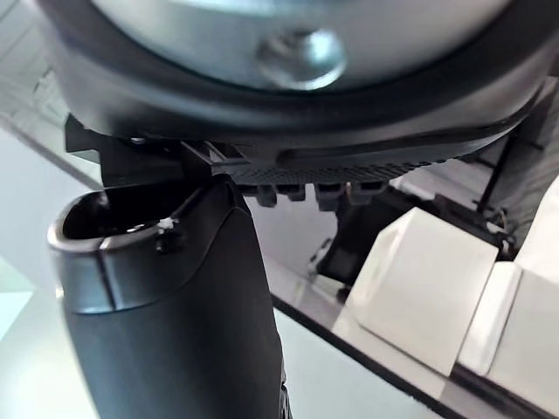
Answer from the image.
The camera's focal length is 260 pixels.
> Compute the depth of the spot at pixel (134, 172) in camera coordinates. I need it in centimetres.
6.4
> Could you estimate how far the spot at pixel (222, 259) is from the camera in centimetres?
6.3
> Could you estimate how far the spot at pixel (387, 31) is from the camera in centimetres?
4.2
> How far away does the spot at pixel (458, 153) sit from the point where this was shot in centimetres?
6.8
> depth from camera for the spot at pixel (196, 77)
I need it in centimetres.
4.9
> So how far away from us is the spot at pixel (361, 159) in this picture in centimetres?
7.1
